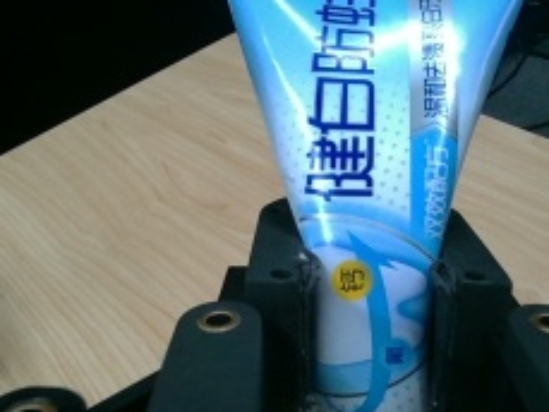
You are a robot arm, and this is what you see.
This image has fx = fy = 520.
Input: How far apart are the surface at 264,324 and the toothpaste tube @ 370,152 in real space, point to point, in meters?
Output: Approximately 0.033 m
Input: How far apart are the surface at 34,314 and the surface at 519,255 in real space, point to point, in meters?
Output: Approximately 0.351 m
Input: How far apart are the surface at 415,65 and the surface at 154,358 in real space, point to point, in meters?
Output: Approximately 0.304 m
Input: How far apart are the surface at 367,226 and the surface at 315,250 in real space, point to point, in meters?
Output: Approximately 0.009 m
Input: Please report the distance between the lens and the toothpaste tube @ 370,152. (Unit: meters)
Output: Approximately 0.085 m
